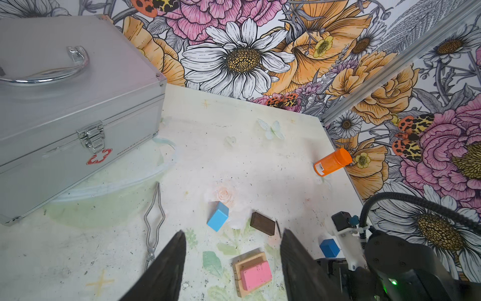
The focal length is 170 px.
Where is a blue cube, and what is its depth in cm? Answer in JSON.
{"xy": [219, 216], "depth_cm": 35.3}
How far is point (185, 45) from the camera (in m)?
0.434
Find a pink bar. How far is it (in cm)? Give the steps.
Location: (256, 275)
Edge pixels: (242, 282), (270, 270)
Span in pixels = sqrt((270 - 242)^2 + (282 - 270)^2) = 30 px
True span ≈ 6.1 cm
Distance = focal length * true span / span in pixels = 170 * 6.1 / 30 = 34.6 cm
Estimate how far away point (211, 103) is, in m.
0.537
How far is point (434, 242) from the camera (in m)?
0.543
